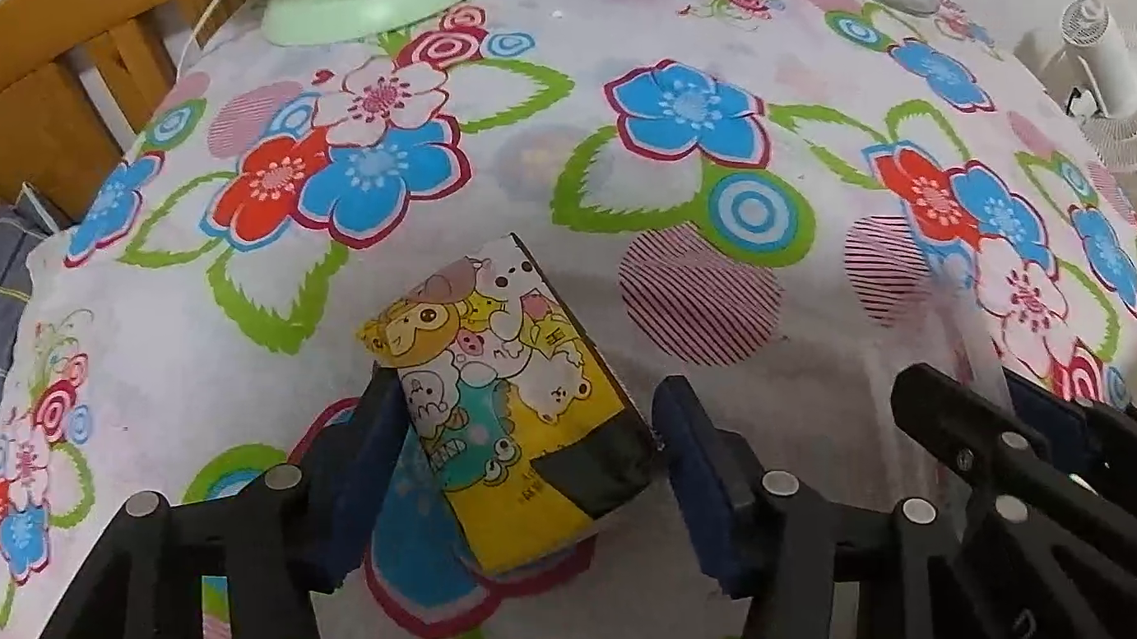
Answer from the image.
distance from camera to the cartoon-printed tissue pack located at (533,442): 10.1 centimetres.
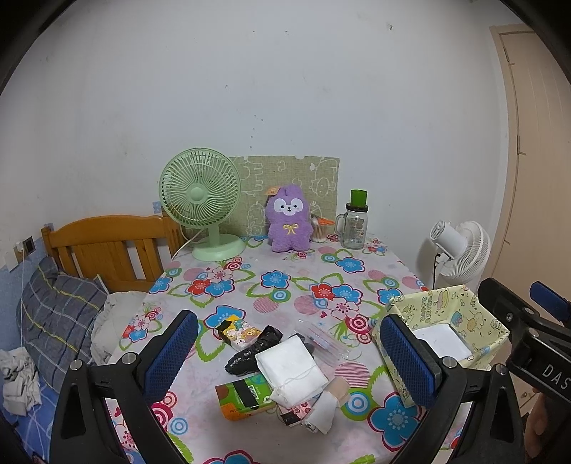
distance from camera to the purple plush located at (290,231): 65.5 centimetres.
